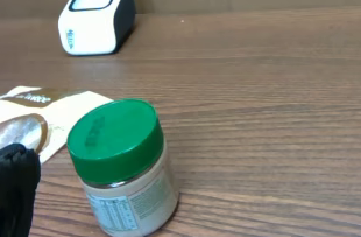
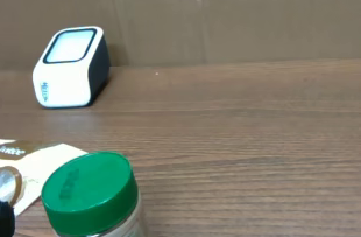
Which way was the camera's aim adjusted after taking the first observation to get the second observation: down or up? Up.
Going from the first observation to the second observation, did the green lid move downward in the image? Yes.
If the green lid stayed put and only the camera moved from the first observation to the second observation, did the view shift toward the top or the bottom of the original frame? The top.
